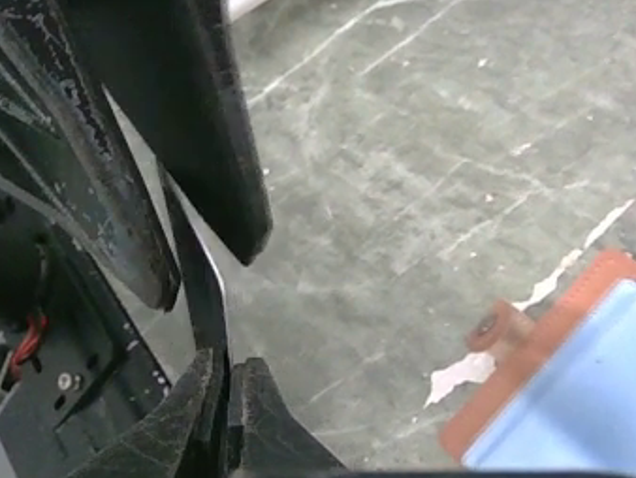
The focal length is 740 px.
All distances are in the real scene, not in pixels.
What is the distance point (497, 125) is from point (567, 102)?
0.030 metres

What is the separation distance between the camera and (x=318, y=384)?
346 millimetres

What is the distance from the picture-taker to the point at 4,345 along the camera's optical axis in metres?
0.458

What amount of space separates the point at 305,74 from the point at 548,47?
0.409ft

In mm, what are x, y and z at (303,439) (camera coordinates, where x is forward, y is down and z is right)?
(96, 26, -2)

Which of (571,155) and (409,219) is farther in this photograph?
(409,219)

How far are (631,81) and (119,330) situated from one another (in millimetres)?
288

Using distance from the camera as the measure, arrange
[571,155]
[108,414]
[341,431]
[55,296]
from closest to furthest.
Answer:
[571,155] → [341,431] → [108,414] → [55,296]

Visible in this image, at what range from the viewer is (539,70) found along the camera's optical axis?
32.7 centimetres

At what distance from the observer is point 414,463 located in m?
0.313

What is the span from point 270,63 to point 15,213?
0.206 m

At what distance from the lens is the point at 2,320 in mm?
434

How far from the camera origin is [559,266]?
302 millimetres

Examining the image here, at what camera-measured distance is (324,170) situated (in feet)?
1.226

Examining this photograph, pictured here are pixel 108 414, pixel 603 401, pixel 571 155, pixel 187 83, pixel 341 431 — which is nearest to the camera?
pixel 187 83

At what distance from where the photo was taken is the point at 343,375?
0.341m

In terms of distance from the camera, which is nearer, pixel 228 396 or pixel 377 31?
pixel 228 396

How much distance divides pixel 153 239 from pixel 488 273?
0.210 metres

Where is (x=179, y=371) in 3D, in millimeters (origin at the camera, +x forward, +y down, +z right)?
(393, 72, -75)

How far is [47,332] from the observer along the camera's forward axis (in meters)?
0.442

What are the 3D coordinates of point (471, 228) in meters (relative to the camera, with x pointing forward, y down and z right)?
(0.326, -0.004, 0.066)

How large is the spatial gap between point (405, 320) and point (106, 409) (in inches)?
7.35

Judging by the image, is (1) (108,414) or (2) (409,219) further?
(1) (108,414)
